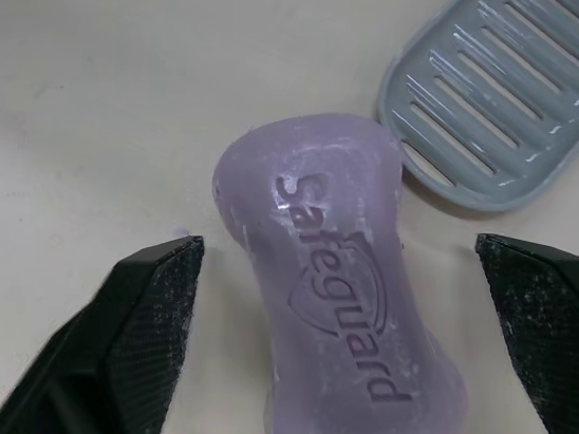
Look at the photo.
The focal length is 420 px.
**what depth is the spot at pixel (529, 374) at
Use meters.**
About 0.078 m.

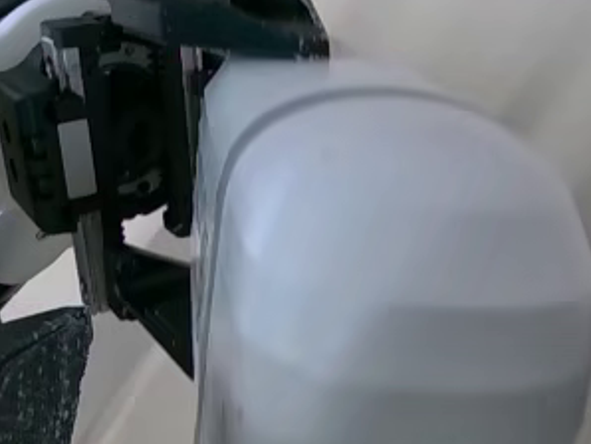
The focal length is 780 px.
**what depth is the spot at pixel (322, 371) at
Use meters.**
About 0.079 m.

